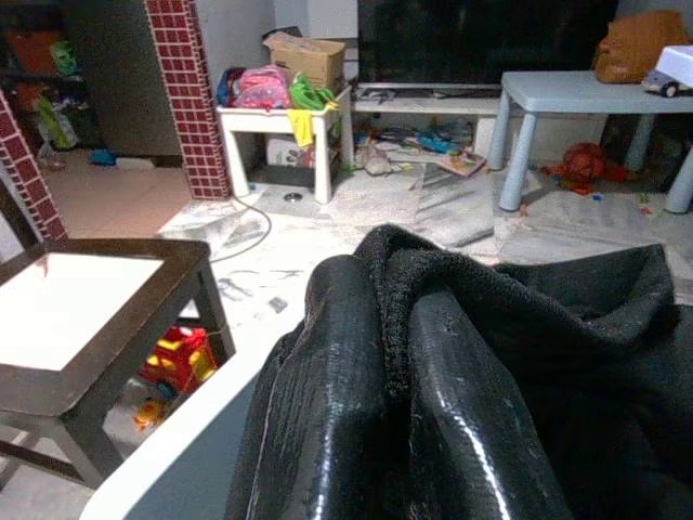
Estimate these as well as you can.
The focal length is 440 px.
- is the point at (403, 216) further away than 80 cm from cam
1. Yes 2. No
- 1. Yes
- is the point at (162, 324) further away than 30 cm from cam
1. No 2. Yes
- 2. Yes
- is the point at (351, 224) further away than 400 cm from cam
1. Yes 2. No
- 2. No
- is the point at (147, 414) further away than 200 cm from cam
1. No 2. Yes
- 1. No
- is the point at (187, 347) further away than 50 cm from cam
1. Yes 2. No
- 1. Yes
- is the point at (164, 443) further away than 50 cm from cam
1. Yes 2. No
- 2. No
